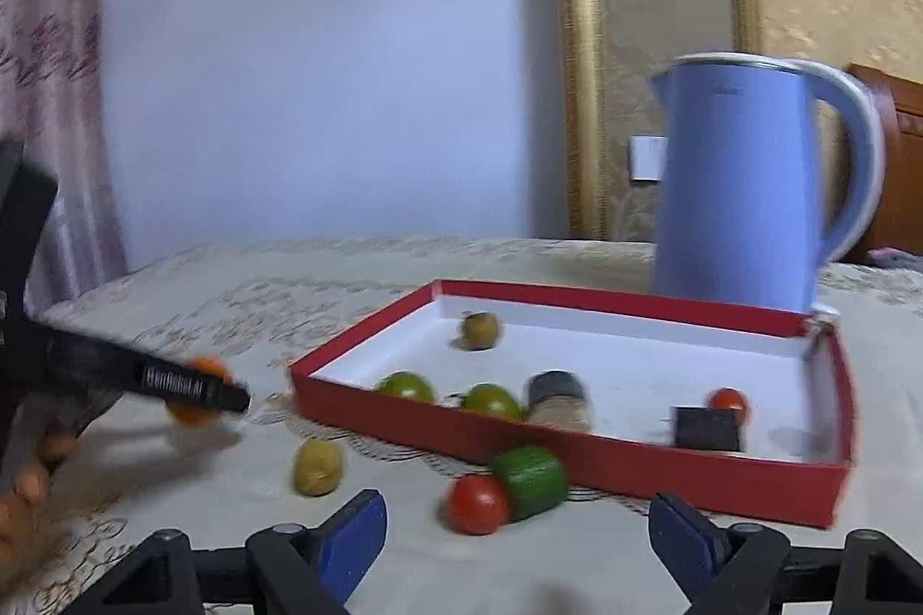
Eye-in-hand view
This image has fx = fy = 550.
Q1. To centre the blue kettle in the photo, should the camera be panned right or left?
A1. Right

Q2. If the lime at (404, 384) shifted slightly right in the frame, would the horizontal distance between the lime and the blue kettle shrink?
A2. Yes

